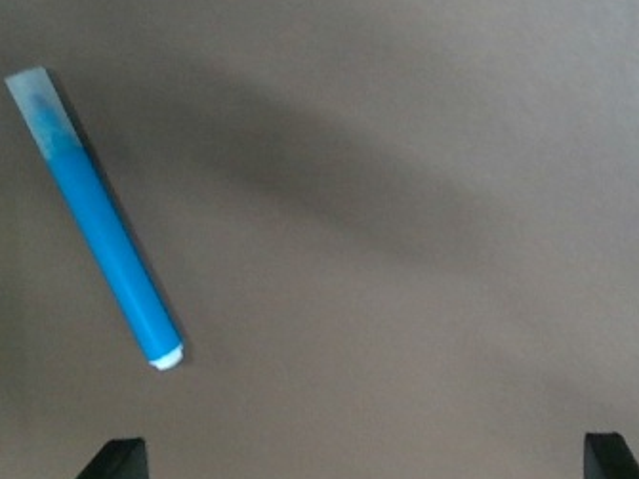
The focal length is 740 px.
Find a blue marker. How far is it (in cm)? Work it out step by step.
Location: (98, 245)
Edges: (23, 72), (172, 367)
Span in pixels = √((172 - 23)² + (367 - 72)²) = 330 px
Physical span ≈ 13.1 cm
Depth = focal length × physical span / span in pixels = 740 × 13.1 / 330 = 29.4 cm
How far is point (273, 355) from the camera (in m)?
0.314
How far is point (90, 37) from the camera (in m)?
0.287
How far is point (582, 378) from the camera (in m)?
0.307
